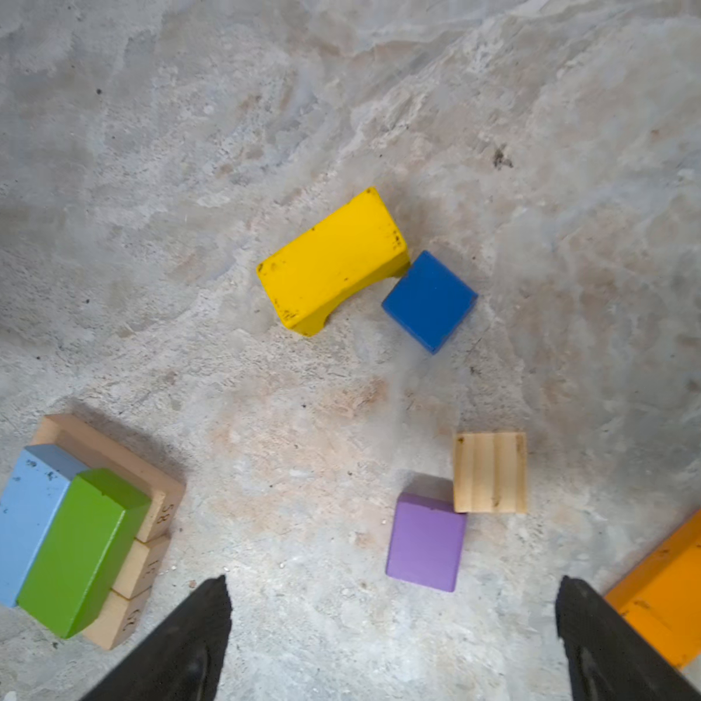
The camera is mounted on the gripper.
1. If the arm must stay on the far side of the green wooden bar from the yellow arched wooden block at (350, 252), which side of the green wooden bar should it be on, left or right?
(A) left
(B) right
(A)
2. If a person has spotted the dark-blue wooden cube at (428, 302), is looking leftward in the picture the right advice for finding the green wooden bar?
(A) no
(B) yes
(B)
3. If the items were listed from top to bottom as they appear in the image, would the yellow arched wooden block at (350, 252) come before the green wooden bar?
(A) yes
(B) no
(A)
